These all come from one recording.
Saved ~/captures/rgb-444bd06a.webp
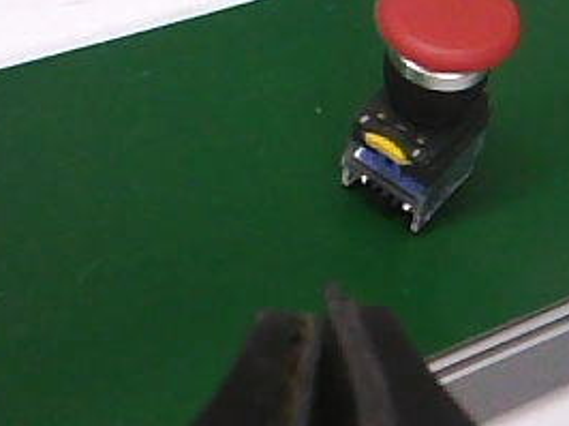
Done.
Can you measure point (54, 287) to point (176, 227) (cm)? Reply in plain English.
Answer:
Point (54, 287) and point (176, 227) sit about 3.9 centimeters from each other.
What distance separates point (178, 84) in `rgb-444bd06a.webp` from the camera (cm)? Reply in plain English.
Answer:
Along the camera's viewing axis, point (178, 84) in `rgb-444bd06a.webp` is 34.4 centimeters out.
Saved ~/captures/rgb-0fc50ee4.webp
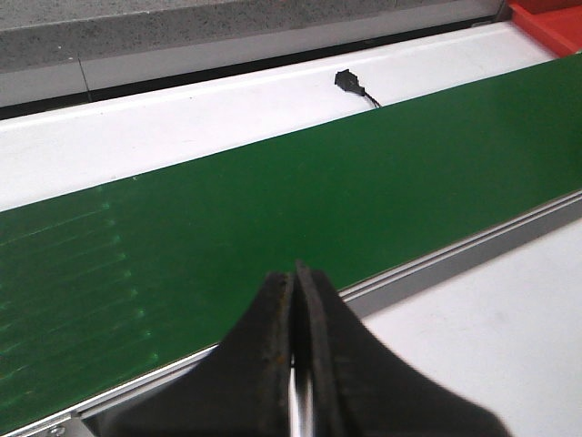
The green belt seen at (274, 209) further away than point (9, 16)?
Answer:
No.
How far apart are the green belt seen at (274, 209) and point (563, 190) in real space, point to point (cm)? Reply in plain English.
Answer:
In the real scene, the green belt seen at (274, 209) and point (563, 190) are separated by 24.0 centimeters, point to point.
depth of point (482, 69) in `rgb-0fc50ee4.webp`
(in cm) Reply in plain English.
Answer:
The distance from the camera to point (482, 69) in `rgb-0fc50ee4.webp` is 59.2 centimeters.
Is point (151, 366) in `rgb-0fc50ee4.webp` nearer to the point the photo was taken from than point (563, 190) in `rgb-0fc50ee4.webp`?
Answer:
Yes.
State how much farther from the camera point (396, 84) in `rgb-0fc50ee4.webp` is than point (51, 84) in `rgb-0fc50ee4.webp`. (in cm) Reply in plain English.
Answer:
The front-to-back separation from point (51, 84) in `rgb-0fc50ee4.webp` back to point (396, 84) in `rgb-0fc50ee4.webp` is 9.9 centimeters.
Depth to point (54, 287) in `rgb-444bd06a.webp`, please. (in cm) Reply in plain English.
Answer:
The distance between the lens and point (54, 287) in `rgb-444bd06a.webp` is 29.8 centimeters.
